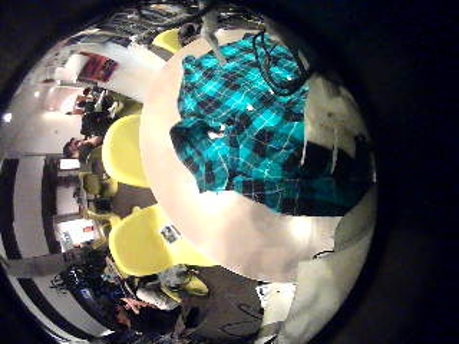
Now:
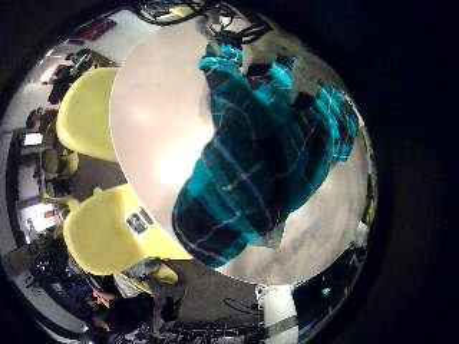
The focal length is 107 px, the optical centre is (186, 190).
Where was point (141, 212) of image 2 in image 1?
[172, 226]
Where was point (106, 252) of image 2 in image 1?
[142, 257]
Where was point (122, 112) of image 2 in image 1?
[150, 161]
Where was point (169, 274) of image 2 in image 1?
[199, 287]
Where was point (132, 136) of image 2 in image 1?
[158, 177]
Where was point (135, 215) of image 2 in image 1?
[168, 227]
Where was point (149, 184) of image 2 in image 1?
[169, 202]
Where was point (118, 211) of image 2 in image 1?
[154, 224]
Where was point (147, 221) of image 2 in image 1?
[177, 232]
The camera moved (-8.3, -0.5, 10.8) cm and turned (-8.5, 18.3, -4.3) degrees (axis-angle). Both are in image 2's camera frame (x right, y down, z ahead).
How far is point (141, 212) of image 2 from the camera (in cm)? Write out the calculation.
Match in image 1: (172, 226)
Lens distortion: small
Without the rotation = (172, 226) rotated by (8.5, -18.3, 4.3) degrees = (133, 209)
Shift in x = 133 - 141 = -8 px, too small to triangulate
Estimated depth ≈ 56.0 cm
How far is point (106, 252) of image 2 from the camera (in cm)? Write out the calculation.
Match in image 1: (142, 257)
Lens distortion: too large to triangulate
Estimated depth ≈ 45.1 cm
